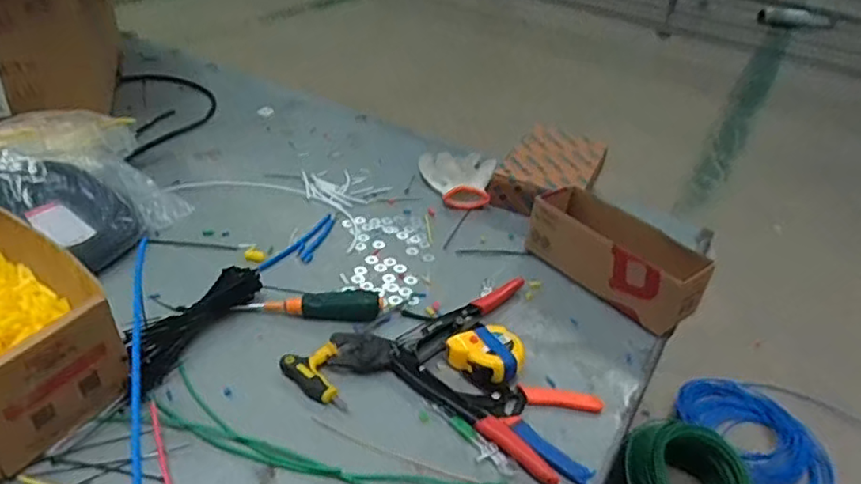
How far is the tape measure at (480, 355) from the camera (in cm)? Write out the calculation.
Endpoints: (445, 354), (526, 354)
Actual span ≈ 8.7 cm
Apparent span = 526 - 445 = 81 px
Focal length ≈ 630 px
Depth = focal length * actual span / apparent span = 630 * 8.7 / 81 = 67.7 cm
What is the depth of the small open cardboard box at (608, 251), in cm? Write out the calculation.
Endpoints: (532, 208), (699, 303)
Actual span ≈ 25.0 cm
Apparent span = sqrt((699 - 532)^2 + (303 - 208)^2) = 192 px
Depth = focal length * actual span / apparent span = 630 * 25.0 / 192 = 82.0 cm
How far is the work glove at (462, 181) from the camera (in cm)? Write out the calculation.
Endpoints: (417, 166), (497, 166)
Actual span ≈ 12.9 cm
Apparent span = 497 - 417 = 80 px
Depth = focal length * actual span / apparent span = 630 * 12.9 / 80 = 101.6 cm
